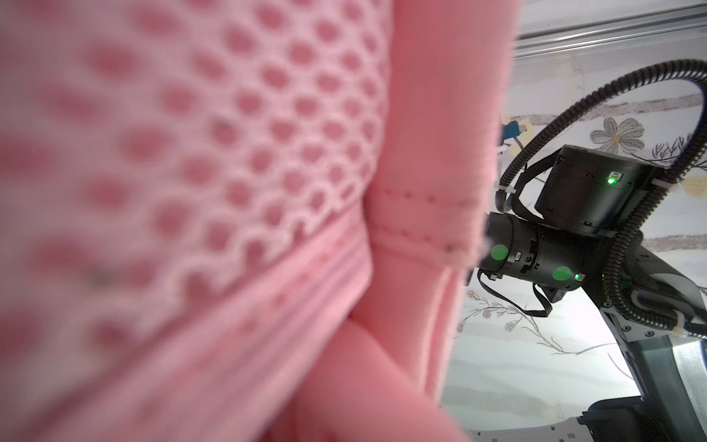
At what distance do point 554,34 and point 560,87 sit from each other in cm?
10.9

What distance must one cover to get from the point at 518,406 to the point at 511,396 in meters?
0.028

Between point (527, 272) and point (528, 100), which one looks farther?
point (528, 100)

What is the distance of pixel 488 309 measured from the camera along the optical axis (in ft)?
2.242

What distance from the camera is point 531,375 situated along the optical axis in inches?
25.97

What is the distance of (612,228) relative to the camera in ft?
0.652

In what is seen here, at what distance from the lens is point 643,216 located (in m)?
0.189

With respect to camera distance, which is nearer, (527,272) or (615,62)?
(527,272)

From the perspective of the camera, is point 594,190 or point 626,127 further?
point 626,127

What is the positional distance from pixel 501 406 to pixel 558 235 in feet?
2.311

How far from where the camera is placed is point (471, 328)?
0.701 m

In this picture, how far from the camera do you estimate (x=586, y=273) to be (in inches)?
8.67

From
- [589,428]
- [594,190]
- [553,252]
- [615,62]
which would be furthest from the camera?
[615,62]

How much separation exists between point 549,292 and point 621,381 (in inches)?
25.77

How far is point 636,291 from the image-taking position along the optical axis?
7.94 inches

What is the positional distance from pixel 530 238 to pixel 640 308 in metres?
0.094

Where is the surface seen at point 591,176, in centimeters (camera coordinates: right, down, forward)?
(17.9, -3.0, 19.0)

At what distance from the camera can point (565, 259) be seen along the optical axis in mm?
221

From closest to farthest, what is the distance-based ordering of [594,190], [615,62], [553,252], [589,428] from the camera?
[594,190], [553,252], [589,428], [615,62]

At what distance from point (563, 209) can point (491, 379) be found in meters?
0.678

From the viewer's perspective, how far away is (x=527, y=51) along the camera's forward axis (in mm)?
589

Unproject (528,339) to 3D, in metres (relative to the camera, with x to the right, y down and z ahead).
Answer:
(0.449, 0.300, 0.656)

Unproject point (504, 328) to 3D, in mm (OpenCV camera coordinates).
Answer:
(396, 280, 672)
